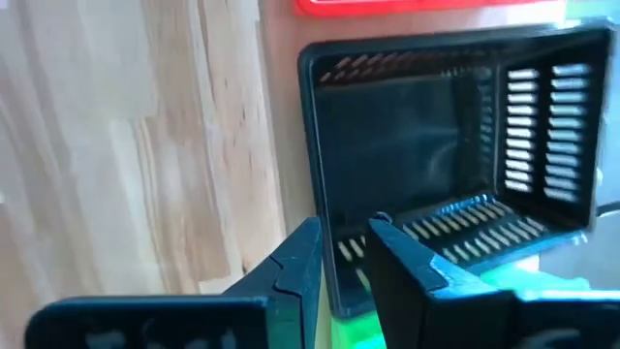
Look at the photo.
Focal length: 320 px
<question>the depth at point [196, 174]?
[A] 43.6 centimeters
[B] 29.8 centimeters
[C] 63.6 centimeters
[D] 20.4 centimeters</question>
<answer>[B]</answer>
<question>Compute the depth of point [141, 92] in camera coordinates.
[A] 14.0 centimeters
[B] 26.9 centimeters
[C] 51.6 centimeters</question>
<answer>[B]</answer>
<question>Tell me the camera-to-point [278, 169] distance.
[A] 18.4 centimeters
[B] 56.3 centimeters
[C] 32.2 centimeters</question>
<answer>[C]</answer>
